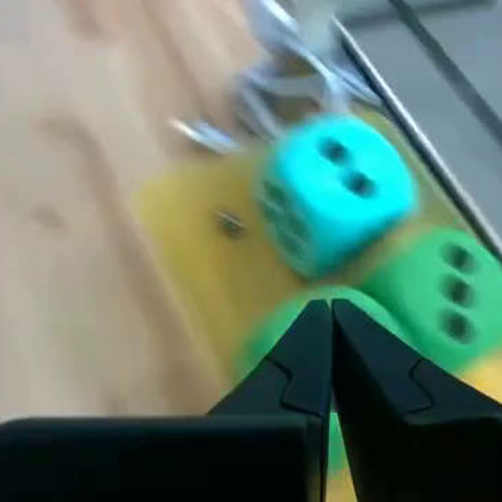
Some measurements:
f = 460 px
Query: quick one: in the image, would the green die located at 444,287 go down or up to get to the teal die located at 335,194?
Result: up
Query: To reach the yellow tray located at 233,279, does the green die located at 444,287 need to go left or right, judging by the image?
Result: left
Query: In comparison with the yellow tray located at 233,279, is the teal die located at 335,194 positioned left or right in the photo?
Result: right
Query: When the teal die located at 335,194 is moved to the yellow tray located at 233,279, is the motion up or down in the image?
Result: down
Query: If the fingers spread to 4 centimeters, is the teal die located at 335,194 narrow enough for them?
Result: no
